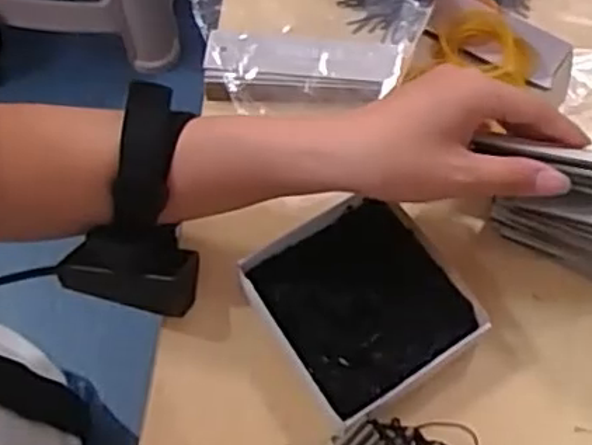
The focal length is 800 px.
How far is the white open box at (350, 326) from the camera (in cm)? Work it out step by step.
Opposite edges: (309, 219), (421, 381)
Real size ≈ 10.9 cm
Apparent size = √((421 - 309)² + (381 - 219)²) = 197 px
Distance = focal length · real size / apparent size = 800 · 10.9 / 197 = 44.3 cm
